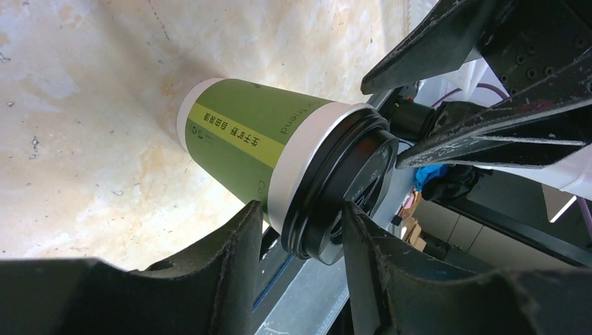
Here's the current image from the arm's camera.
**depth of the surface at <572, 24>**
about 0.130m

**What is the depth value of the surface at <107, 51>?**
about 0.149m

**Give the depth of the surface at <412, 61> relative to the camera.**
about 0.157m

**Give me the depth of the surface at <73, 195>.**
about 0.164m

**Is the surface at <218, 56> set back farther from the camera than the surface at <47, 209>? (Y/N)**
Y

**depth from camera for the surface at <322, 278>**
about 0.583m

